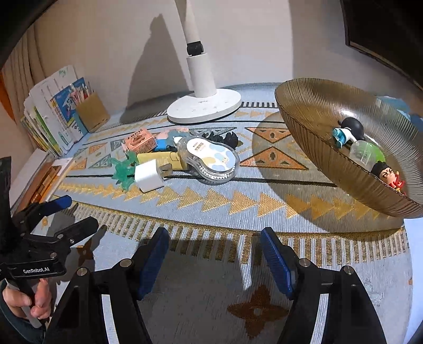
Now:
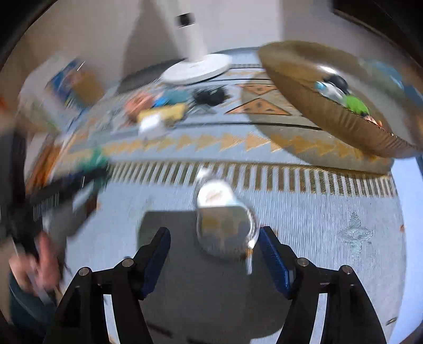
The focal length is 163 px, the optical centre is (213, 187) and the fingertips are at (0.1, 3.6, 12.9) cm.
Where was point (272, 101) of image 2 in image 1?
[286, 151]
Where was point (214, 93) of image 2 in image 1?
[222, 138]
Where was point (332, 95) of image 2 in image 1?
[349, 143]
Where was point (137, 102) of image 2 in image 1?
[137, 140]
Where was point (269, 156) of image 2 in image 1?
[284, 224]
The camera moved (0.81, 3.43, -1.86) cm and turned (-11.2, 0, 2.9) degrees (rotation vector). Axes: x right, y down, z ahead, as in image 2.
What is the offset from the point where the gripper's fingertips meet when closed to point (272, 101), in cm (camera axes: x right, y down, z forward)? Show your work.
Match in image 1: (286, 151)
Lens distortion: too large to triangulate
Estimated depth ≈ 19.7 cm
Right of the camera ≈ 8.3 cm
Down from the camera ≈ -12.1 cm
Offset = (right, down, depth) - fingertips = (8.3, -12.1, 19.7) - (0.1, 3.6, 12.9) = (8.2, -15.7, 6.8) cm
Between the fingers? no
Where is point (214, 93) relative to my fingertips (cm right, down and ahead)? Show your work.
Match in image 1: (222, 138)
Lens distortion: too large to triangulate
Estimated depth ≈ 20.2 cm
Right of the camera ≈ 0.1 cm
Down from the camera ≈ -13.2 cm
Offset = (right, down, depth) - fingertips = (0.1, -13.2, 20.2) - (0.1, 3.6, 12.9) = (0.0, -16.8, 7.3) cm
Between the fingers? no
